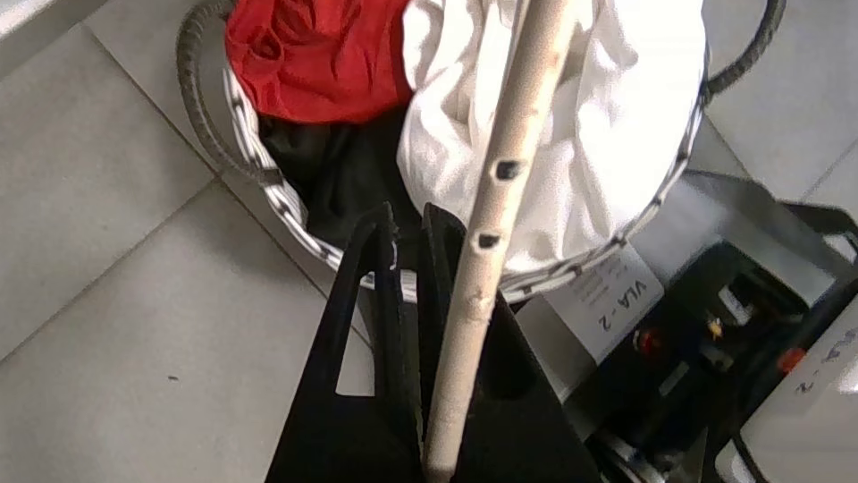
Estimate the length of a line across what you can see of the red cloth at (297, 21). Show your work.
Physical size ≈ 11.2 cm
Edge pixels: (228, 21), (400, 21)
Apparent size = 400 - 228 = 172 px
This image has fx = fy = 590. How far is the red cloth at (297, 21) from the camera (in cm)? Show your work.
Depth = focal length * physical size / apparent size = 590 * 11.2 / 172 = 38.4 cm
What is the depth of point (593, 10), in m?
0.347
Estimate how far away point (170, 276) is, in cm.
70.7
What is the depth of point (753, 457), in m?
0.433
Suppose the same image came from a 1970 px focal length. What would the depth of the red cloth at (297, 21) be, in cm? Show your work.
Depth = focal length * physical size / apparent size = 1970 * 11.2 / 172 = 128.3 cm
